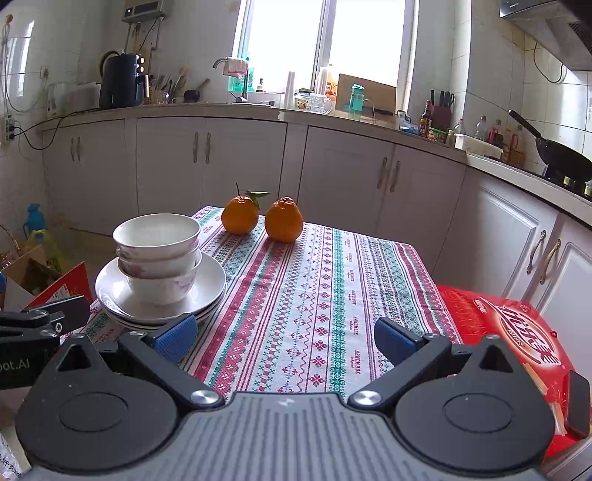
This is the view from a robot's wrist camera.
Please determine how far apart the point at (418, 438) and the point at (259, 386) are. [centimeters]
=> 26.5 centimeters
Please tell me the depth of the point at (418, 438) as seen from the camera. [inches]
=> 1.5 inches
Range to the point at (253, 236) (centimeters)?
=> 59.7 centimeters
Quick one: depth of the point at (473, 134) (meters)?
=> 1.153 meters
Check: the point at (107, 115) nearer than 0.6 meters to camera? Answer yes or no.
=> no
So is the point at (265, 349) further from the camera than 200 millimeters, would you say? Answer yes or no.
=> yes
